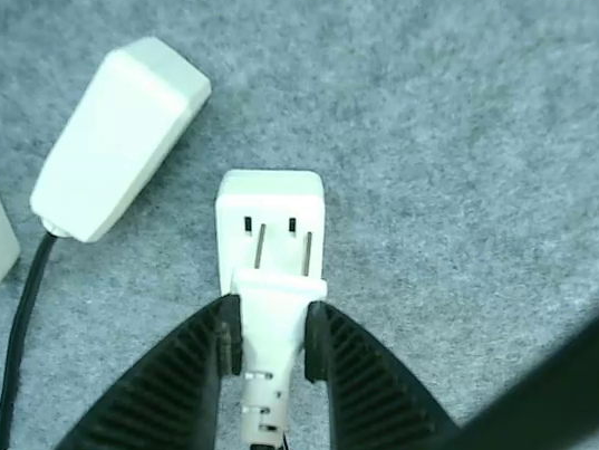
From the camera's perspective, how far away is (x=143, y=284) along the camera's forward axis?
0.17 m

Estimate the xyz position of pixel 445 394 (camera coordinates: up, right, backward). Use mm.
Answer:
(-65, 56, -193)

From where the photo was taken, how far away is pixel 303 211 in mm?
136

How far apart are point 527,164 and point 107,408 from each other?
12.5 centimetres

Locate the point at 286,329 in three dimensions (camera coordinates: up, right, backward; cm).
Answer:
(-2.7, -0.3, -13.1)

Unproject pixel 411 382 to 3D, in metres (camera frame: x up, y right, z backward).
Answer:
(-0.030, 0.021, -0.097)

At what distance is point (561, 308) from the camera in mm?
172

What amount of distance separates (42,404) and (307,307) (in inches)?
5.24

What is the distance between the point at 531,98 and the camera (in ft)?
0.45

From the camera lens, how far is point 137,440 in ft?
0.27

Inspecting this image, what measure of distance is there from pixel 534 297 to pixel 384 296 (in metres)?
0.05

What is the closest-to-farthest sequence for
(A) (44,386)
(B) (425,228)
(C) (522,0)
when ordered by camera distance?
1. (C) (522,0)
2. (B) (425,228)
3. (A) (44,386)

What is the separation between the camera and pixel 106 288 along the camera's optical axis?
172mm

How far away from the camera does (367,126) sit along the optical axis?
0.463 feet

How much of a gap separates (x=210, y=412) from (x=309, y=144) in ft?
0.26

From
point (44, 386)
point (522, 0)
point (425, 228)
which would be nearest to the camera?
point (522, 0)

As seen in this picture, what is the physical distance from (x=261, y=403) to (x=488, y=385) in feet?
0.34

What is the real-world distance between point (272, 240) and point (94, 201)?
46mm

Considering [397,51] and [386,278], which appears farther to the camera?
[386,278]

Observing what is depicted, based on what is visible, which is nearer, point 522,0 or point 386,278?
point 522,0

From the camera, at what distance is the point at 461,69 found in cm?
13.3

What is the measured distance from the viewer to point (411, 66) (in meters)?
0.13

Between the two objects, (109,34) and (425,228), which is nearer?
(109,34)
